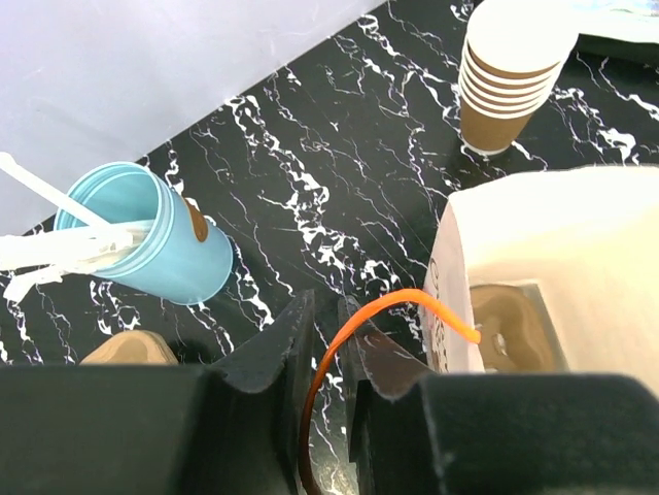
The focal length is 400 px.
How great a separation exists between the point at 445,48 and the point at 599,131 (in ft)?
0.713

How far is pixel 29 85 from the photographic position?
40.6cm

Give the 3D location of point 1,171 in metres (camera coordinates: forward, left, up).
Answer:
(0.465, 0.386, 0.093)

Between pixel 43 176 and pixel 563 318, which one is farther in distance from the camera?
pixel 43 176

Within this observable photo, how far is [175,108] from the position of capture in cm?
53.0

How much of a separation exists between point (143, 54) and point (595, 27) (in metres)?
0.516

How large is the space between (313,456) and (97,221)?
31.3 centimetres

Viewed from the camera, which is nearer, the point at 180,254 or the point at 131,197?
the point at 180,254

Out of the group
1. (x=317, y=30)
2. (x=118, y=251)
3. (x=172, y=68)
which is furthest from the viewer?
(x=317, y=30)

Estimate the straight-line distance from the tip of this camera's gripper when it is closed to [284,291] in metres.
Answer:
0.322

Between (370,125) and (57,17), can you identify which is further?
(370,125)

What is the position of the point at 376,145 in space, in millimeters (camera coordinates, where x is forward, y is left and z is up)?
(503, -57, 132)

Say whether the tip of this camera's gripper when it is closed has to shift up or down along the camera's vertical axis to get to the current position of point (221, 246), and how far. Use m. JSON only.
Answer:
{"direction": "up", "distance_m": 0.024}

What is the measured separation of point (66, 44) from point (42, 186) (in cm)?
15.7

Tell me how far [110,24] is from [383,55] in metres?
0.329

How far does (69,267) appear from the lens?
0.948 ft

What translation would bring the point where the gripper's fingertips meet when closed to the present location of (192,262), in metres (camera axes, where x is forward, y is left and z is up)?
(0.258, 0.139, 0.008)

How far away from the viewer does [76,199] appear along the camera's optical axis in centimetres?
37.5

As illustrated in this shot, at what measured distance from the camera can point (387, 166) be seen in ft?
1.613

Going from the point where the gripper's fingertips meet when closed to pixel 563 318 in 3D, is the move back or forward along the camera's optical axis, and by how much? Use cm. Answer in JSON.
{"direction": "forward", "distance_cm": 19.1}

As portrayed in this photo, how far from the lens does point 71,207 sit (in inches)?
14.16

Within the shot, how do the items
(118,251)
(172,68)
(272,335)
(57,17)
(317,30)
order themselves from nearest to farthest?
(272,335) → (118,251) → (57,17) → (172,68) → (317,30)

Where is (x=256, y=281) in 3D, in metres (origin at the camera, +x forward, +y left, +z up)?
(0.476, 0.088, -0.035)

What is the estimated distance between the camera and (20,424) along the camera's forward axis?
3.1cm

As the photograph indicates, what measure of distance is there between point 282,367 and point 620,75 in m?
0.580

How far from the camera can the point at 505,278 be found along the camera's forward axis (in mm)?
367

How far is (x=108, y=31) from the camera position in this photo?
40.6cm
